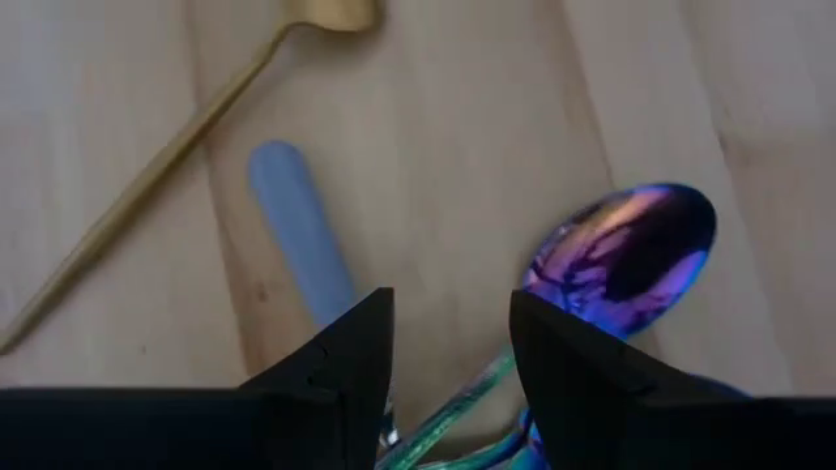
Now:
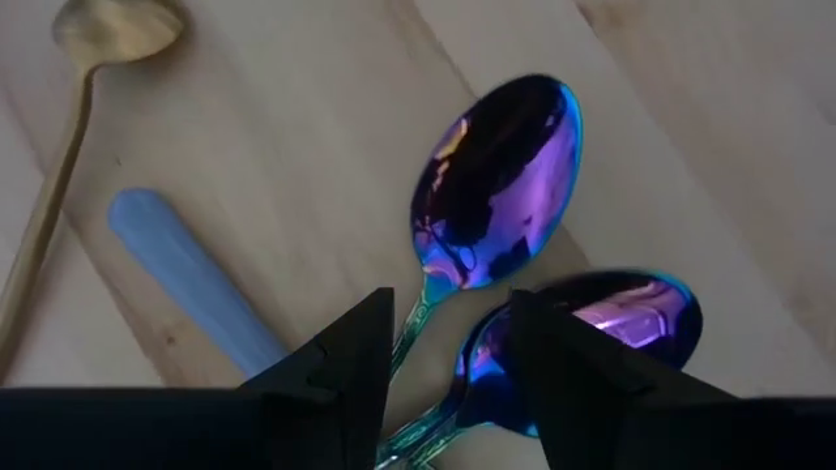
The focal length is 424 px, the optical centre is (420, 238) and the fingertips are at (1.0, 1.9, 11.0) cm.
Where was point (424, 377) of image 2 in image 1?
[488, 420]
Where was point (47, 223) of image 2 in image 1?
[185, 147]
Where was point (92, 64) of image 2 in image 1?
[296, 19]
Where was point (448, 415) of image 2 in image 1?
[498, 460]
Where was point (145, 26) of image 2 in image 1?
[347, 5]
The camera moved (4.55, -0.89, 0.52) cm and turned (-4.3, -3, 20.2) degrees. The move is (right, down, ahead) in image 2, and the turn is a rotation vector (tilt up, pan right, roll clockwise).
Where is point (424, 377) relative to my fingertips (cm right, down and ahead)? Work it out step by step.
Same point in image 1: (488, 420)
Lens distortion: small
With the camera's turn undone = (488, 420) rotated by (4.3, 3, -20.2) degrees = (561, 349)
Shift in x = 561 - 424 = 137 px
Pixels from centre = 561 - 420 = 141 px
Depth = (focal length * move right - pixels from centre * move ahead) / shift = (424 * 4.55 - 141 * 0.52) / 137 = (1929.2 - 73.32) / 137 = 1855.88 / 137 = 13.5 cm
Right of the camera = (x - centre x) * depth / focal length = (424 - 420) * 13.5 / 424 = 0.1 cm
Down from the camera = (y - centre y) * depth / focal length = (377 - 238) * 13.5 / 424 = 4.4 cm
From the fingertips = (right, down, depth) - fingertips = (0.1, 4.4, 13.5) - (1.0, 1.9, 11.0) = (-0.9, 2.5, 2.5) cm
Between the fingers? no
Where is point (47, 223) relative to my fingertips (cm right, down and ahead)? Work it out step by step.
Same point in image 1: (185, 147)
Lens distortion: small
With the camera's turn undone = (185, 147) rotated by (4.3, 3, -20.2) degrees = (188, 199)
Shift in x = 188 - 47 = 141 px
Pixels from centre = 188 - 420 = -232 px
Depth = (focal length * move right - pixels from centre * move ahead) / shift = (424 * 4.55 - (-232) * 0.52) / 141 = (1929.2 - (-120.64)) / 141 = 2049.84 / 141 = 14.5 cm
Right of the camera = (x - centre x) * depth / focal length = (47 - 420) * 14.5 / 424 = -12.8 cm
Down from the camera = (y - centre y) * depth / focal length = (223 - 238) * 14.5 / 424 = -0.5 cm
From the fingertips = (right, down, depth) - fingertips = (-12.8, -0.5, 14.5) - (1.0, 1.9, 11.0) = (-13.8, -2.4, 3.5) cm
Between the fingers? no
